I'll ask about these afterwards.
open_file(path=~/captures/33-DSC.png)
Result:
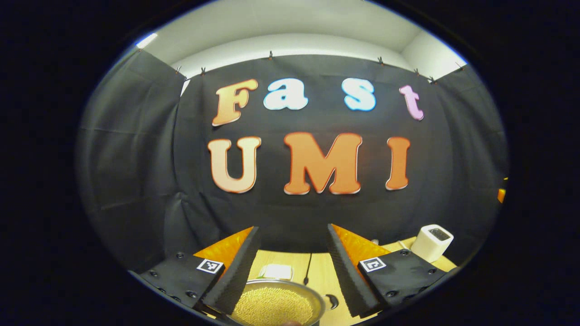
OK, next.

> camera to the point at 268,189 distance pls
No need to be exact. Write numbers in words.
fifty-five centimetres
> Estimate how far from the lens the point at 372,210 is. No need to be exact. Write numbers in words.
fifty-one centimetres
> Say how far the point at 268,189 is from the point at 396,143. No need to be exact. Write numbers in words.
fifty-five centimetres
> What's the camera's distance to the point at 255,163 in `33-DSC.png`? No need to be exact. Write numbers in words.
fifty-three centimetres
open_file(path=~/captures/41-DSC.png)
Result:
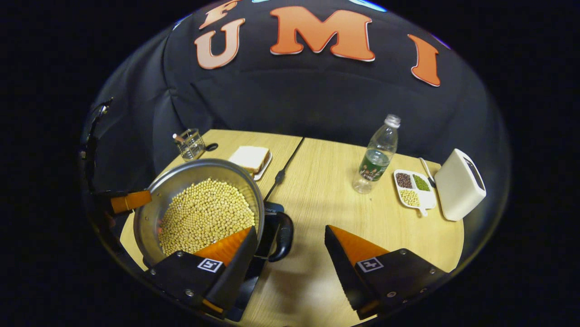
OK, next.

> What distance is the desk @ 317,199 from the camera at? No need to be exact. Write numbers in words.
thirty-four centimetres
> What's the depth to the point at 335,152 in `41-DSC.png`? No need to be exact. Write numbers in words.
forty-nine centimetres
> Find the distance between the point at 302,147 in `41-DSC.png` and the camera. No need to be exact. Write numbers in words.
fifty-two centimetres
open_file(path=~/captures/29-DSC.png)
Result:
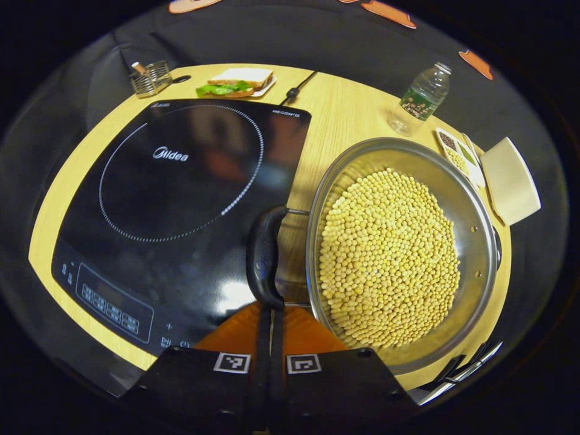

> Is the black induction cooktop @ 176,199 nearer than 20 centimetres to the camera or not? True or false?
true
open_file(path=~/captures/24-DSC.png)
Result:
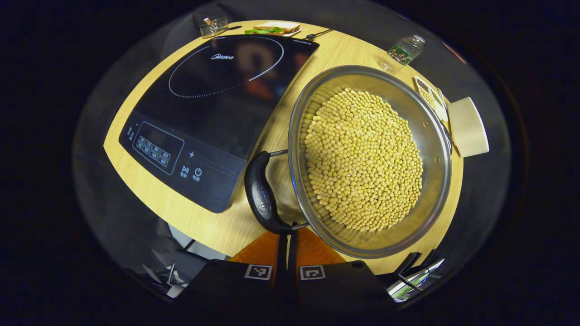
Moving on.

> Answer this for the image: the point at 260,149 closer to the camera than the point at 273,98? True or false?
false
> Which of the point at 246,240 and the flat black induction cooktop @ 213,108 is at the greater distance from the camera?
the point at 246,240
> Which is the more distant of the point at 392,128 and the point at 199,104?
the point at 392,128
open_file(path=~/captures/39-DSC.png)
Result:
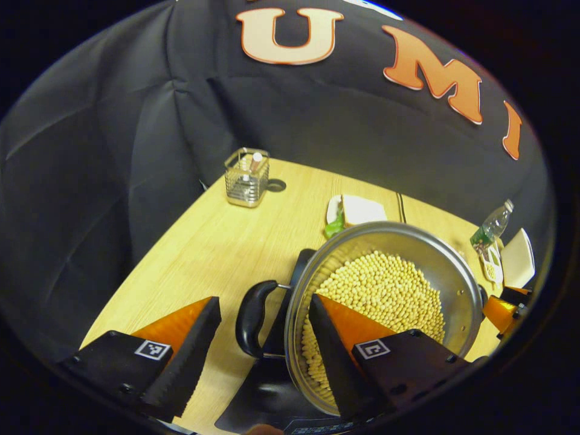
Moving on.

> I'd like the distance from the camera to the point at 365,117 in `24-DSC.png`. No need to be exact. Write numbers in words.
seventeen centimetres
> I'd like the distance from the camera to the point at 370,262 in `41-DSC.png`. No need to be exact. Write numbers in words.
seven centimetres
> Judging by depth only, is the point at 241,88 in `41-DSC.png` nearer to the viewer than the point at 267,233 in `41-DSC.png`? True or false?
false
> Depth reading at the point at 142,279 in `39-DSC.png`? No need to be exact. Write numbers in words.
twenty-six centimetres
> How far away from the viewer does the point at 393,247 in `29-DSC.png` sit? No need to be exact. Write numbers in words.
eighteen centimetres
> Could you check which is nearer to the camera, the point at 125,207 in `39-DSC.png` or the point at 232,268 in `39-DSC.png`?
the point at 232,268 in `39-DSC.png`
